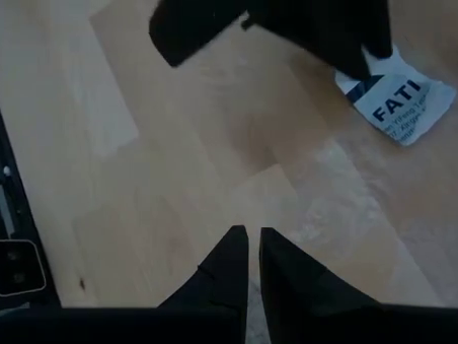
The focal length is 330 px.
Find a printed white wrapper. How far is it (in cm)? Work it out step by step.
Pixel: (402, 100)
Opposite edges: (370, 122), (409, 66)
Apparent span = √((409 − 370)² + (122 − 66)²) = 68 px
True span ≈ 4.7 cm
Distance from the camera = focal length × true span ÷ apparent span = 330 × 4.7 ÷ 68 = 22.8 cm
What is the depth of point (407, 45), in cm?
23.0
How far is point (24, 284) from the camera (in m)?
0.240
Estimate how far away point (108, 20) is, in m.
0.300
